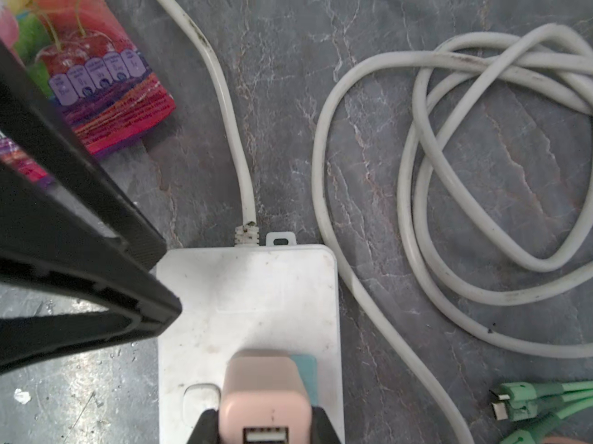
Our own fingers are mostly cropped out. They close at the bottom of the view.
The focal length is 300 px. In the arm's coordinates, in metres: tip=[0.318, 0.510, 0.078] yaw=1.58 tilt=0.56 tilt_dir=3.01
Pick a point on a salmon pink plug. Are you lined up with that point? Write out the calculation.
Salmon pink plug: pixel (262, 393)
Where the gripper would land: (267, 434)
Error right in the picture: about -0.002 m
Error up in the picture: about 0.016 m
Picture right, in the arm's axes = (cos(yaw), sin(yaw)) = (cos(1.58), sin(1.58)) = (-0.009, 1.000)
Picture up, in the arm's axes = (-sin(yaw), cos(yaw)) = (-1.000, -0.009)
Move = error right * picture right + error up * picture up = -0.002 * (-0.009, 1.000) + 0.016 * (-1.000, -0.009) = (-0.016, -0.002) m
Goal = tip + move = (0.318, 0.510) + (-0.016, -0.002) = (0.302, 0.508) m
Length of the move = sqrt((-0.016)^2 + (-0.002)^2) = 0.016 m
Lined up (within 0.02 m)? 0.016 < 0.02, so yes
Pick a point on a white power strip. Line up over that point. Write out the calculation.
White power strip: pixel (247, 290)
Where the gripper would land: (267, 434)
Error right in the picture: about -0.006 m
Error up in the picture: about 0.042 m
Picture right, in the arm's axes = (cos(yaw), sin(yaw)) = (cos(1.58), sin(1.58)) = (-0.009, 1.000)
Picture up, in the arm's axes = (-sin(yaw), cos(yaw)) = (-1.000, -0.009)
Move = error right * picture right + error up * picture up = -0.006 * (-0.009, 1.000) + 0.042 * (-1.000, -0.009) = (-0.042, -0.006) m
Goal = tip + move = (0.318, 0.510) + (-0.042, -0.006) = (0.276, 0.504) m
Length of the move = sqrt((-0.042)^2 + (-0.006)^2) = 0.042 m
Lined up to begin with (within 0.02 m)? 0.042 >= 0.02, so no
